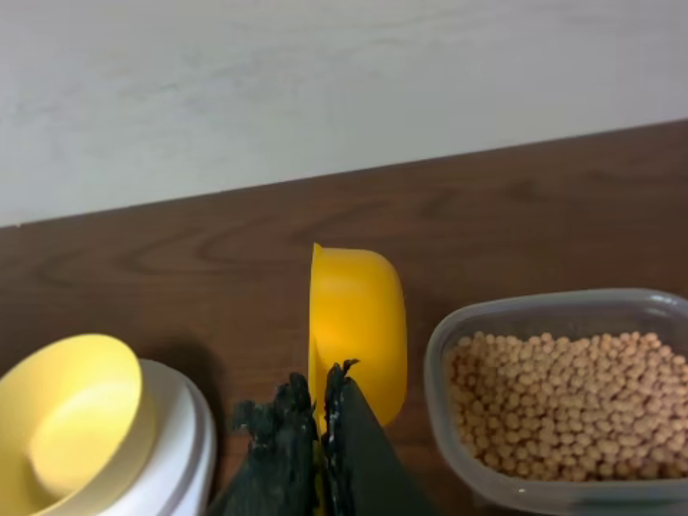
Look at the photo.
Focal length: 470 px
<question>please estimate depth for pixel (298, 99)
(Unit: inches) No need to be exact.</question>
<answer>I'd say 19 in.</answer>
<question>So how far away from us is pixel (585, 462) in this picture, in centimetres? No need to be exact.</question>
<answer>Approximately 24 cm.</answer>
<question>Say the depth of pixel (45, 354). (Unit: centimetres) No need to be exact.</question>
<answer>30 cm, roughly.</answer>
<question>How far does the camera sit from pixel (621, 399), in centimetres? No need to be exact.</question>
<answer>27 cm from the camera.</answer>
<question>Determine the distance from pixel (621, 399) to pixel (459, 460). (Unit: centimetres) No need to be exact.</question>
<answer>Best guess: 10 cm.</answer>
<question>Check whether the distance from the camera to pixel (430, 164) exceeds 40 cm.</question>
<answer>Yes</answer>
